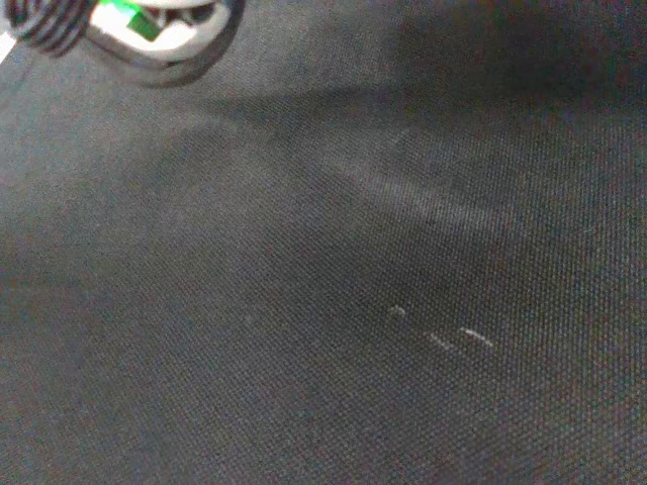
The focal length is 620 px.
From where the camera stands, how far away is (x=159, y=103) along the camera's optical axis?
0.179 m

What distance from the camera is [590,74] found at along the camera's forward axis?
0.422ft

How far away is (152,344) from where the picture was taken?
133 millimetres

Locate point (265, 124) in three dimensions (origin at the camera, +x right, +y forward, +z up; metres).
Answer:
(-0.016, 0.158, 0.030)

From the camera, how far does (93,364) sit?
13.6 centimetres

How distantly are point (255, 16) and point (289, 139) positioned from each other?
2.17 inches

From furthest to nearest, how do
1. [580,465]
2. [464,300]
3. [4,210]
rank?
1. [4,210]
2. [464,300]
3. [580,465]

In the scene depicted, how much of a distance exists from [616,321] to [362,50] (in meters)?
0.093

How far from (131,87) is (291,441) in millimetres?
126

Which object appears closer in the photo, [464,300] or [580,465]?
[580,465]

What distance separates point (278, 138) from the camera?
0.153 meters

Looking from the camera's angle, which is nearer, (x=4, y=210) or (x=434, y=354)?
(x=434, y=354)

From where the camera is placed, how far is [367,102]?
148 mm

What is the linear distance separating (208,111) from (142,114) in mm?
24

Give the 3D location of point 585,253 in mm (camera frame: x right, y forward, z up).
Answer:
(45, 109, -2)

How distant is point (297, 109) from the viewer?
156 millimetres

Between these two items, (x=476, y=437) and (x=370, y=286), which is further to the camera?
(x=370, y=286)

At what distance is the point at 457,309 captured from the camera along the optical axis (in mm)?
112

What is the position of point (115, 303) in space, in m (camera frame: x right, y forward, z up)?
(-0.049, 0.143, -0.014)

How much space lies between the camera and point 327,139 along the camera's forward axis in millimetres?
147

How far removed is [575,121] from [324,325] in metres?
0.064

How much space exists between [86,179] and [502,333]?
0.400ft

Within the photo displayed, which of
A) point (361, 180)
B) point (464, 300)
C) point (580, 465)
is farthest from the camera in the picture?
point (361, 180)
